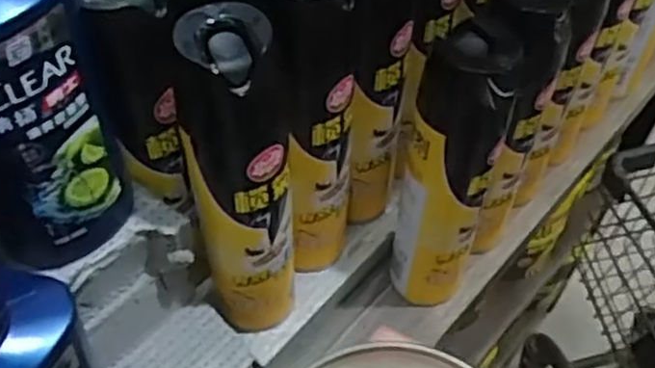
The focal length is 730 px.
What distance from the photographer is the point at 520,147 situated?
1.891ft

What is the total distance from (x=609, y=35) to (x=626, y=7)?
1.02 inches

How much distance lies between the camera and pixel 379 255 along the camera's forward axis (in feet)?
2.158

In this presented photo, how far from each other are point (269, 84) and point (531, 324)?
1.174 meters

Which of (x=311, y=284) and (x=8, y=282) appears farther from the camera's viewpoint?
(x=311, y=284)

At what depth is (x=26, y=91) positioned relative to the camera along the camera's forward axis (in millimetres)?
344

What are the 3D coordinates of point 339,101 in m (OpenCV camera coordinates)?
(0.008, -0.053, 0.471)

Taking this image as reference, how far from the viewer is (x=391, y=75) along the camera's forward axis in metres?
0.517

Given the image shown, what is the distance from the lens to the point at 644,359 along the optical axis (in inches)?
40.54

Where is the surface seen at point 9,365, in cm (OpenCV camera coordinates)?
(-15.0, 8.6, 34.6)

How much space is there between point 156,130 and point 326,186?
13.2cm

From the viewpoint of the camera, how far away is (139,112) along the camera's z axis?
460 millimetres

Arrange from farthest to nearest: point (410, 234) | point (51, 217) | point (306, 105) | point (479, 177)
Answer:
point (410, 234)
point (479, 177)
point (306, 105)
point (51, 217)

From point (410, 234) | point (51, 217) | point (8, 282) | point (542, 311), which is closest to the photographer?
point (8, 282)

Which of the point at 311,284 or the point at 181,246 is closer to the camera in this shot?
the point at 181,246

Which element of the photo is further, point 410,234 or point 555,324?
point 555,324

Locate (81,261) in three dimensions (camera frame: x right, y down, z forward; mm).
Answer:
(-152, 48, 450)

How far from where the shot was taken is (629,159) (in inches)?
37.46

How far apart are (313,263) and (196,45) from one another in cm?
28.3

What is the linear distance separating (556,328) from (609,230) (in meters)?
0.460

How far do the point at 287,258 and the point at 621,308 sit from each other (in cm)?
72.0

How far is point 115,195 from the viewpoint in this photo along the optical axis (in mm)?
446

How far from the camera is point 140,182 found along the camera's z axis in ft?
1.606
